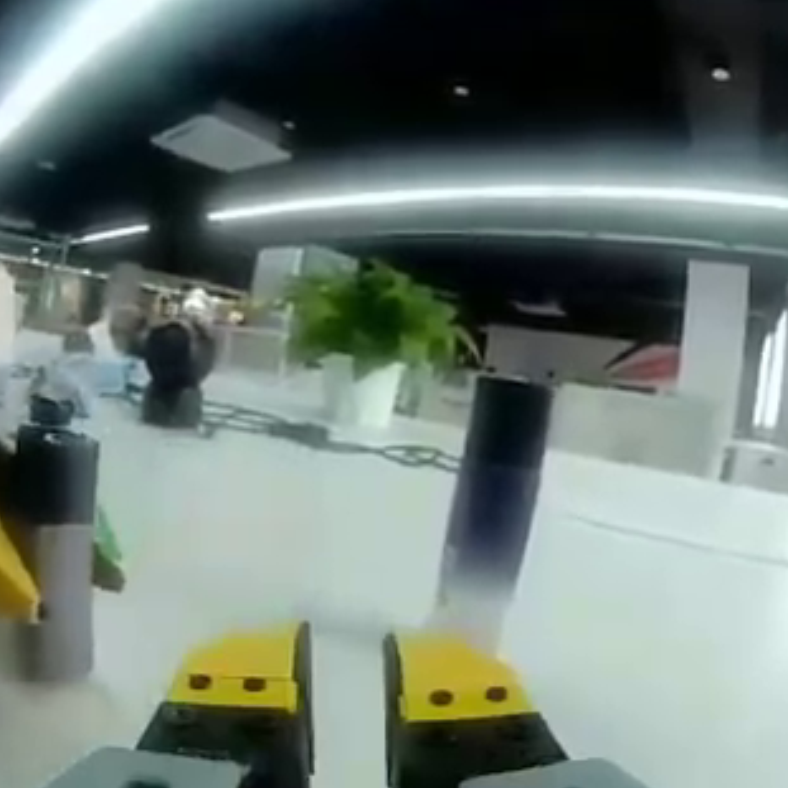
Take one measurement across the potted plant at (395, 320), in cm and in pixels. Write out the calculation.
Real span ≈ 25.5 cm
Edges: (321, 363), (438, 296)
Apparent span = sqrt((438 - 321)^2 + (363 - 296)^2) = 135 px
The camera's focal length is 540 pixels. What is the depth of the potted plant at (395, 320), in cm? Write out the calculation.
Distance = focal length * real span / apparent span = 540 * 25.5 / 135 = 102.0 cm
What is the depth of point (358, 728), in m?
0.15
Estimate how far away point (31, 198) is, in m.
4.47
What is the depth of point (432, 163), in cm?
388.3
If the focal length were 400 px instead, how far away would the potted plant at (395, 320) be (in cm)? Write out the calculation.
Distance = focal length * real span / apparent span = 400 * 25.5 / 135 = 75.6 cm
